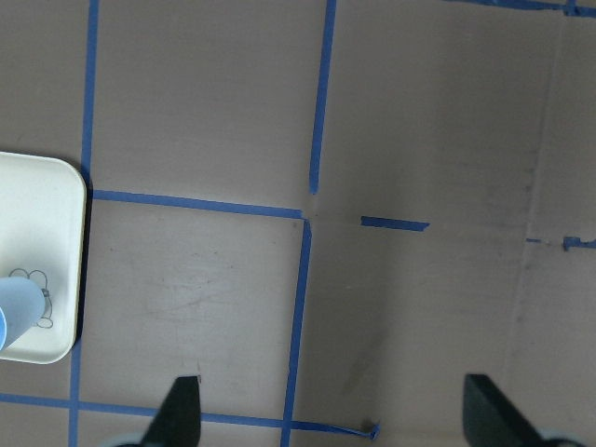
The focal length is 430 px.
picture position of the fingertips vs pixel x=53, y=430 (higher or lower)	Higher.
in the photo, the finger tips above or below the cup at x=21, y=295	Below.
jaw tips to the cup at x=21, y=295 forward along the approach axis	0.265 m.
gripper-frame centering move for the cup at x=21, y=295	0.290 m to the left / 0.040 m down.
